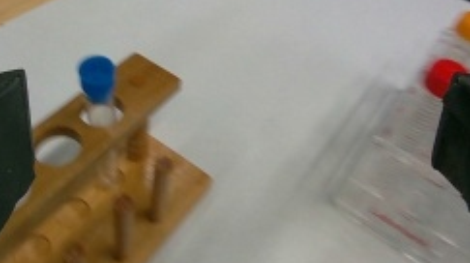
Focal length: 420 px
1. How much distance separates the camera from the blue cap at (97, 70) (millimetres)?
187
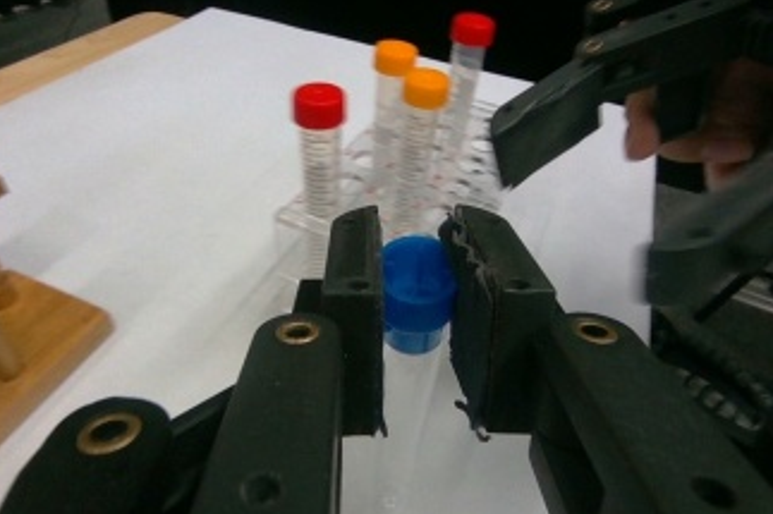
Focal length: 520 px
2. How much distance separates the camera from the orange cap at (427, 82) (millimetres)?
227
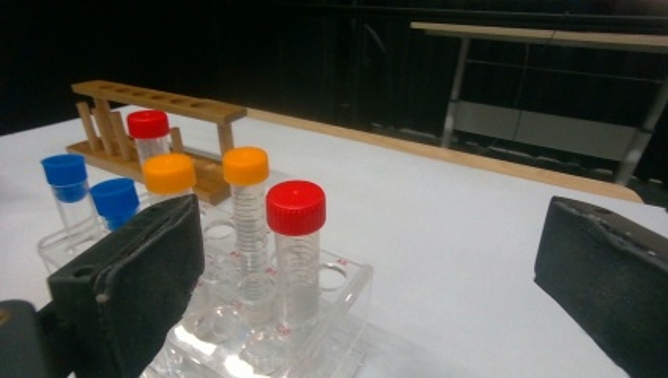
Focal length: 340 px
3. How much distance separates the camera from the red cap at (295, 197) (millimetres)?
117
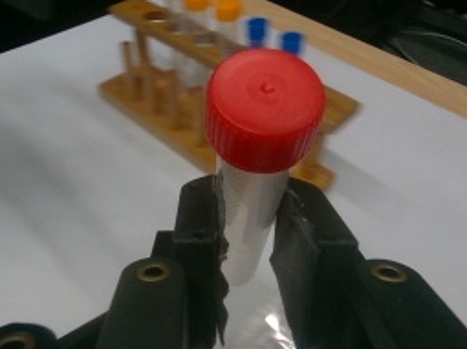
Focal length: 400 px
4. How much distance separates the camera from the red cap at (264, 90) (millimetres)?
65
